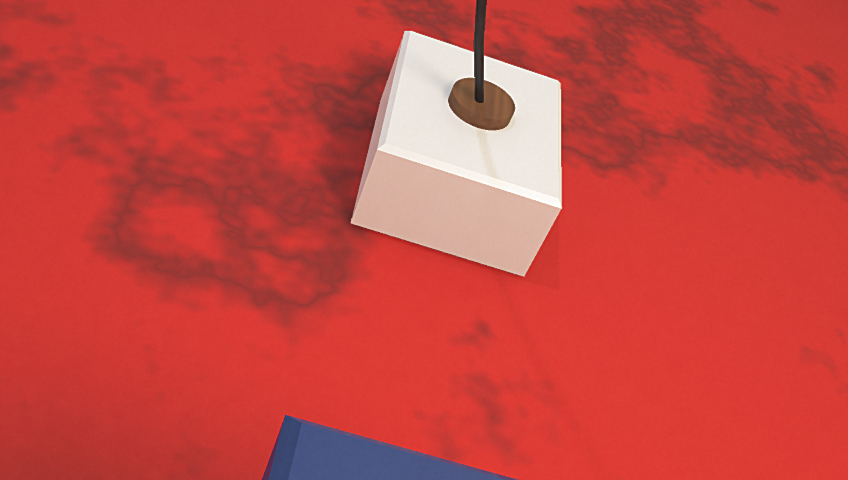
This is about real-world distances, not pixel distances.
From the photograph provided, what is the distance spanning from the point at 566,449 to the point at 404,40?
16.6 centimetres

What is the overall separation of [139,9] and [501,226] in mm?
179

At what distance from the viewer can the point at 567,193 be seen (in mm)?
402

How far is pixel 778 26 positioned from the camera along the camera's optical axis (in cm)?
59.1

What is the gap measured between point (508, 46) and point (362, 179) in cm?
15.1

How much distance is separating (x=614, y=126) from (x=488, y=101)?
0.388 feet

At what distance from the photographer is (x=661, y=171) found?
43.5cm

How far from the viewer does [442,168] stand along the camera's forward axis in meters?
0.326

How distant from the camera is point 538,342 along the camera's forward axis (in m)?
0.335

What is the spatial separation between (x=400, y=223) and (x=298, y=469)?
9.24 inches

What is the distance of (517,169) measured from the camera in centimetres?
33.6

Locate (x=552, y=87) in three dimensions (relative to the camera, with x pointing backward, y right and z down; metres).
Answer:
(-0.382, 0.050, -0.059)

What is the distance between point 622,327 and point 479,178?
0.079m

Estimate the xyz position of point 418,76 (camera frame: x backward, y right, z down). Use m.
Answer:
(-0.358, -0.002, -0.060)

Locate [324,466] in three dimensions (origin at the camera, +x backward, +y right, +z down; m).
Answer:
(-0.112, -0.011, 0.026)

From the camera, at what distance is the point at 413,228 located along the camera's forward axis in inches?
13.53

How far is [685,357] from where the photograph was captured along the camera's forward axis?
35.2 cm

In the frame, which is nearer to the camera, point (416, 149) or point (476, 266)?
point (416, 149)

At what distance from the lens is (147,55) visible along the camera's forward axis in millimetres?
380
